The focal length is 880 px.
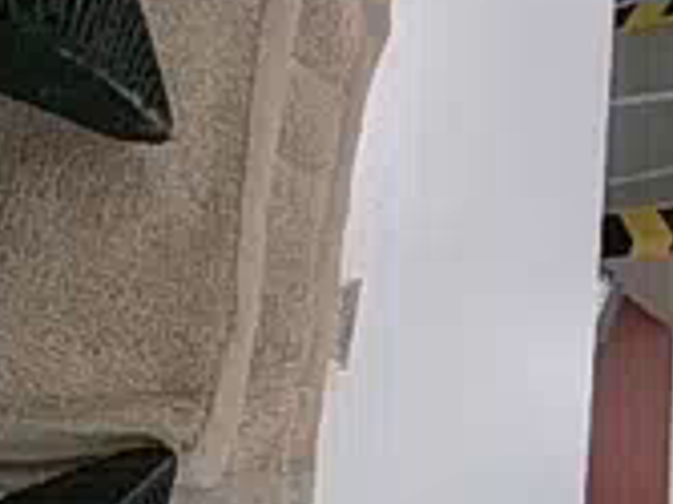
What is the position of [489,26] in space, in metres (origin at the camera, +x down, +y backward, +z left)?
(-0.091, -0.352, -0.062)

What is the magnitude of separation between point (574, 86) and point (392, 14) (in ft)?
0.490

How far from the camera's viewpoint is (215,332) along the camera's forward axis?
22.0 centimetres

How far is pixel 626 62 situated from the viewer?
2.257m

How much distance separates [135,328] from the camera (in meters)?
0.204

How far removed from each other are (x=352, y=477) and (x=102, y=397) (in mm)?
91

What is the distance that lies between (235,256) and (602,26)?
11.41 inches

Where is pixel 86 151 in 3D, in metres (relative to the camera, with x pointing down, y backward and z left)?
(-0.021, -0.200, 0.052)

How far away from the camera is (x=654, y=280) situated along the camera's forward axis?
2299 mm

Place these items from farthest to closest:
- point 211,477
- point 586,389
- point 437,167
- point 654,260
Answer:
point 654,260 > point 586,389 > point 437,167 > point 211,477

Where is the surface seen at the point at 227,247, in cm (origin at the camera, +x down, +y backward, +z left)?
(-0.1, -22.7, 2.6)

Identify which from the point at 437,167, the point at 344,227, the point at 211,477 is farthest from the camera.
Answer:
the point at 437,167

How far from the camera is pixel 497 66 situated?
1.155 ft

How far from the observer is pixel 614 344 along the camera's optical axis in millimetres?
2406

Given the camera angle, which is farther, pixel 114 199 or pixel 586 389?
pixel 586 389

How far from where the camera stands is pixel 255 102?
23.8cm

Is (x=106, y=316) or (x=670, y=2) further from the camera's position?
(x=670, y=2)

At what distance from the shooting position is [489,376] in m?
0.322

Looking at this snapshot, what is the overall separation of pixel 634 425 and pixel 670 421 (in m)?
0.334

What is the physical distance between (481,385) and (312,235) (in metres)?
0.104

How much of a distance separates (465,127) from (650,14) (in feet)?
7.134

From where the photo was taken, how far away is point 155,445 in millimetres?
204

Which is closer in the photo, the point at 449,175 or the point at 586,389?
the point at 449,175
